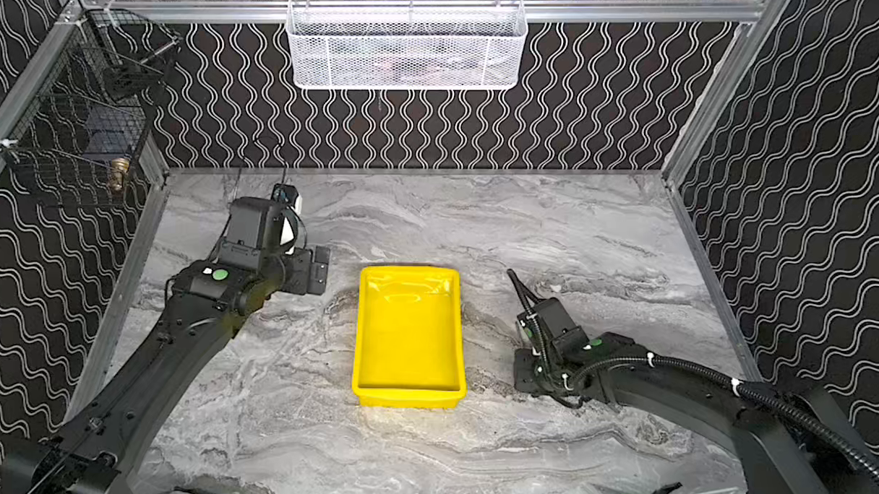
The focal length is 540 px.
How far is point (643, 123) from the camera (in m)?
1.169
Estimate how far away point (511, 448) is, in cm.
85.7
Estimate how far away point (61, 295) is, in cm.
90.9
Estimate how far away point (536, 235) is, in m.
1.122
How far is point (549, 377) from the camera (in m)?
0.753
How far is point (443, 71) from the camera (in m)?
0.911
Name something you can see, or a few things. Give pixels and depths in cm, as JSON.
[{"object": "yellow plastic bin", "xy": [410, 352], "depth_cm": 93.0}, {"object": "brass fitting in basket", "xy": [119, 165], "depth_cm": 82.9}]
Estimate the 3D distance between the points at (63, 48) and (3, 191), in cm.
25.5
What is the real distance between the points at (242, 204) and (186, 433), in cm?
46.5
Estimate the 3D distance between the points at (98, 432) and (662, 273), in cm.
99.8
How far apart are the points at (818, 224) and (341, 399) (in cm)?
79.9
